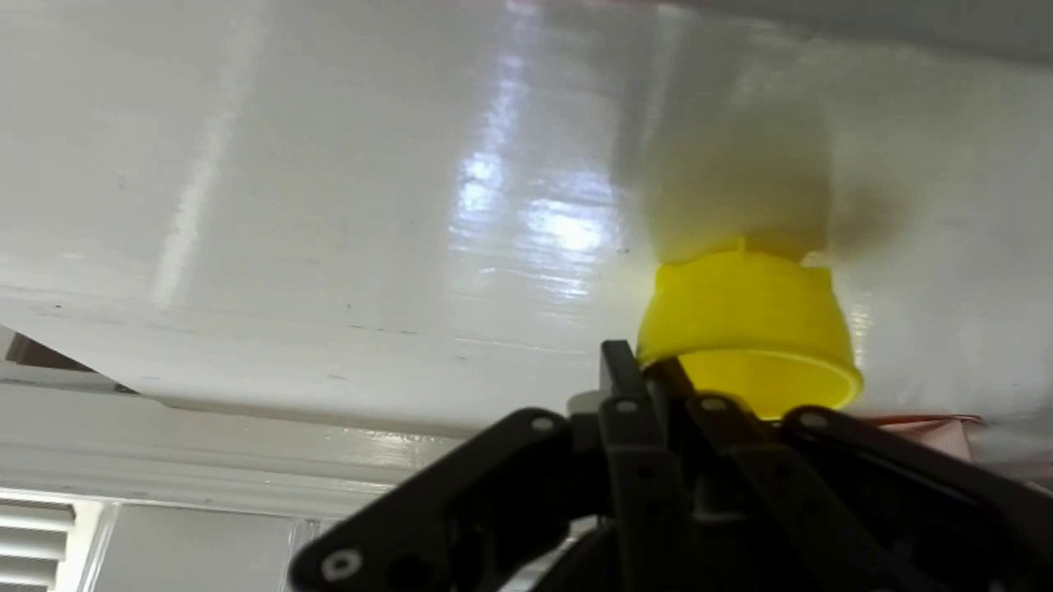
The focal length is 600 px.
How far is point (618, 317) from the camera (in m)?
0.22
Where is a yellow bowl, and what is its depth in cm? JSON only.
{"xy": [744, 317], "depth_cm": 15.4}
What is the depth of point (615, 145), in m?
0.13
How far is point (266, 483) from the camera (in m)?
0.46
